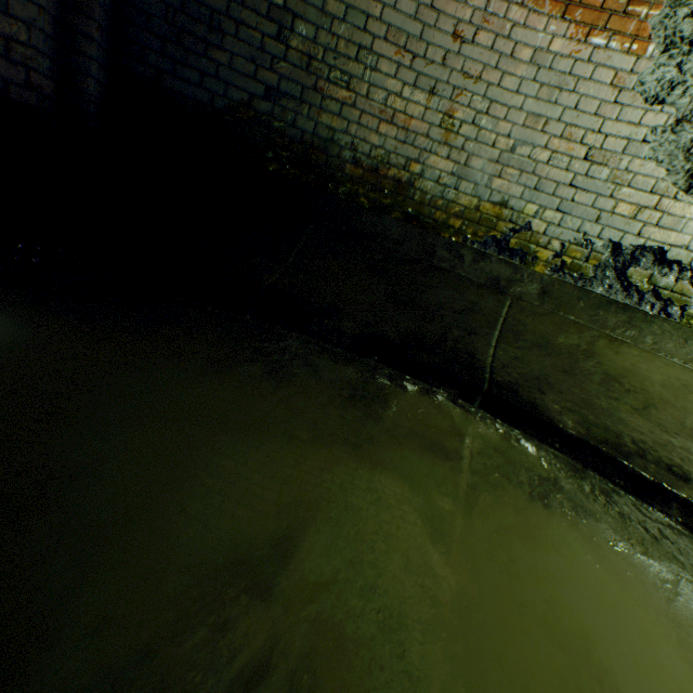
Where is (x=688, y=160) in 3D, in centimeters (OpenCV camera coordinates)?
(227, -124, 231)

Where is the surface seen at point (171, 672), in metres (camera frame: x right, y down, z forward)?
(-0.25, 0.47, 0.50)

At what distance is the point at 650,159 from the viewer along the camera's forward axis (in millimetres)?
2391

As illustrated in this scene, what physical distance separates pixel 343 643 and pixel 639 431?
1900mm

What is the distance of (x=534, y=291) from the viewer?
2.76 metres

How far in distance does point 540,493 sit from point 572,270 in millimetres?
2142

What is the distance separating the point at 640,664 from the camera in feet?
2.51

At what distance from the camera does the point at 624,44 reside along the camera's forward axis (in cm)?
232

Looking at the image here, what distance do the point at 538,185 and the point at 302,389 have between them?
8.42 feet

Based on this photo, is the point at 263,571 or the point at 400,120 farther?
the point at 400,120

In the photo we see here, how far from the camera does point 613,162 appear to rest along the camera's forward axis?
2484 mm

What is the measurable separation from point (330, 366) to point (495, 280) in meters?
1.91

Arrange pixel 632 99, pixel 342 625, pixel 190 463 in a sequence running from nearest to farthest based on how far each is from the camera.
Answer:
pixel 342 625 < pixel 190 463 < pixel 632 99

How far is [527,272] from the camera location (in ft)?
9.06

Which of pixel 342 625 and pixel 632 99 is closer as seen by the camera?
pixel 342 625

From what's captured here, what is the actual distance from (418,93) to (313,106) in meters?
0.81

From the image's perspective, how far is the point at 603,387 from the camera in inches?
83.1

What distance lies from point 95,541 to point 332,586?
0.44 m

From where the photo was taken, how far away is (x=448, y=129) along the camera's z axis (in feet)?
8.90

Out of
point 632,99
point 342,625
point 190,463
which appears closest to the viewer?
point 342,625

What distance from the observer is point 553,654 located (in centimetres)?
72

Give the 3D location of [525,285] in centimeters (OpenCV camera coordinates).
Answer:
(144, -49, 279)

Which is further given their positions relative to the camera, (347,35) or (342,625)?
(347,35)
